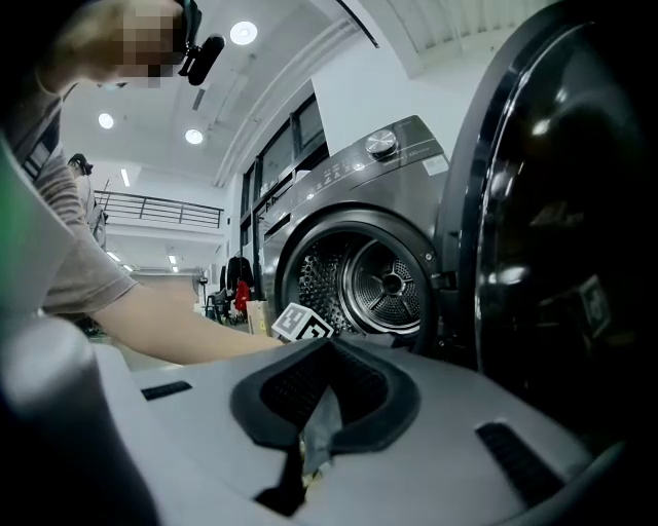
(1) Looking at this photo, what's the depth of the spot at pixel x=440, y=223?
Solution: 16.3 cm.
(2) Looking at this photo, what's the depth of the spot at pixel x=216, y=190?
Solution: 450.6 cm.
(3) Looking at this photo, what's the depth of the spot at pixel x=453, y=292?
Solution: 15.2 cm.
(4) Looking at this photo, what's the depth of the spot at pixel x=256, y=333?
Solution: 126.6 cm.
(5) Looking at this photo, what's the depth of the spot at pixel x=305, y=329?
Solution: 24.8 cm.
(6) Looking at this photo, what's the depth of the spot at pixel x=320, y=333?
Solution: 26.1 cm.
